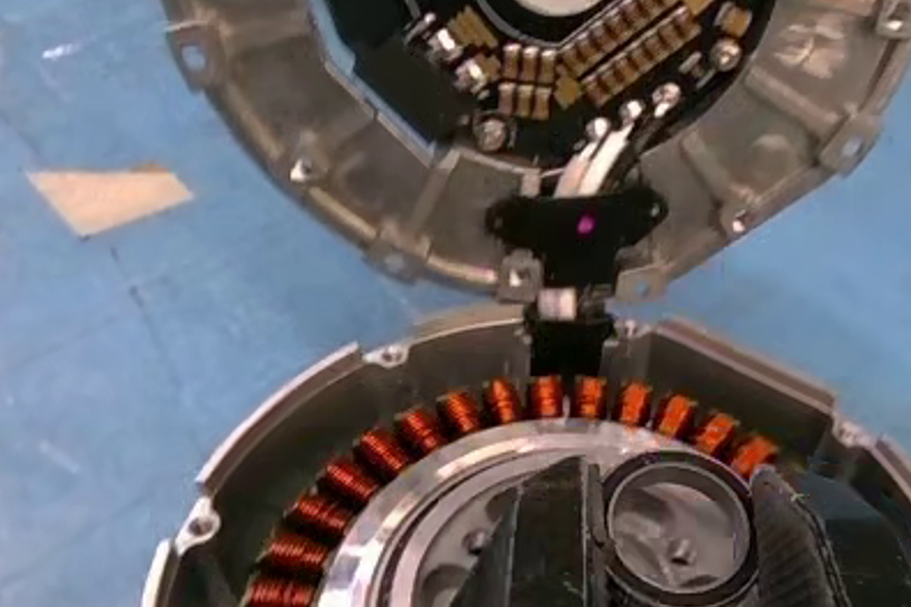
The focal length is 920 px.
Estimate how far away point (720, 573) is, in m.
0.102
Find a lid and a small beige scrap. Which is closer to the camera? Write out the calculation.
Lid: at (425, 21), depth ≈ 11.1 cm
Small beige scrap: at (91, 199), depth ≈ 18.9 cm
Comparison: 11.1 < 18.9
Closer: lid
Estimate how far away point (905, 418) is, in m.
0.164
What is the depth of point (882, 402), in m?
0.166
